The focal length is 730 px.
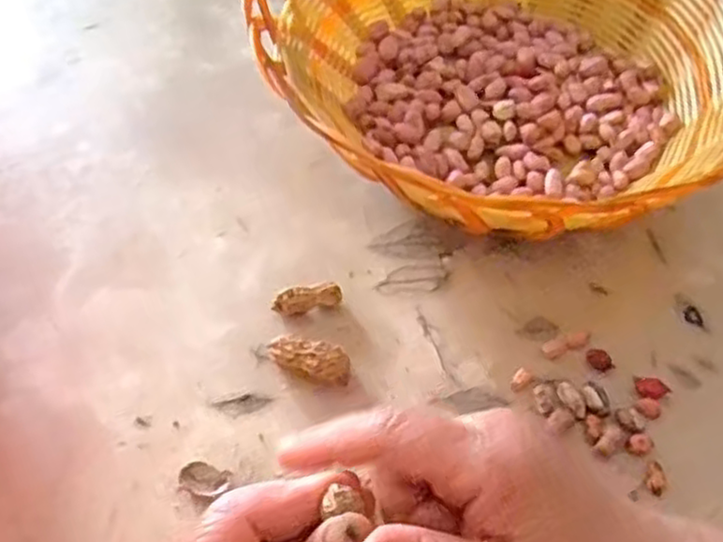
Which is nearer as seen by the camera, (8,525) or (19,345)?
(8,525)

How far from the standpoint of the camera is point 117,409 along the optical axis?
341 millimetres

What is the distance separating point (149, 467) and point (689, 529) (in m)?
0.220

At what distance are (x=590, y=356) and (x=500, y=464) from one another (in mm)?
140

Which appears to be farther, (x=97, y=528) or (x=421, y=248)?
(x=421, y=248)

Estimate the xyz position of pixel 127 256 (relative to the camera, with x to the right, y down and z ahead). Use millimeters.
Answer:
(-123, -8, 387)

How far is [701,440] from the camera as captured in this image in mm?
329

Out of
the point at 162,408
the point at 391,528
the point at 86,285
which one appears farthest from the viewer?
the point at 86,285

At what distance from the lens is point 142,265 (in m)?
0.384

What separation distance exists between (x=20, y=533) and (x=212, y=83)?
274 millimetres

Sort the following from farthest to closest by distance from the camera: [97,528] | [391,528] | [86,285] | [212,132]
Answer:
[212,132] → [86,285] → [97,528] → [391,528]

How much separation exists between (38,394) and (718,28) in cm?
39.3

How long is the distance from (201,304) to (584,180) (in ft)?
0.668

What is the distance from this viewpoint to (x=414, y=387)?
34.2 cm

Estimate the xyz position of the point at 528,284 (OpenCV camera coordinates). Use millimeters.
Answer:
(86, 7, 374)

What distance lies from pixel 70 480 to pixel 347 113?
0.228m

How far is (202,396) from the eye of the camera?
34.2 cm

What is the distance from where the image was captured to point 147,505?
0.312 meters

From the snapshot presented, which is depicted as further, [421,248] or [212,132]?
[212,132]

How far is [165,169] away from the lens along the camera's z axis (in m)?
0.416

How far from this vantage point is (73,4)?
50.1cm

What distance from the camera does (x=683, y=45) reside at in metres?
0.405

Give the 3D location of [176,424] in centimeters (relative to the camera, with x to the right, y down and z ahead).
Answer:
(-8.5, 7.0, 33.4)
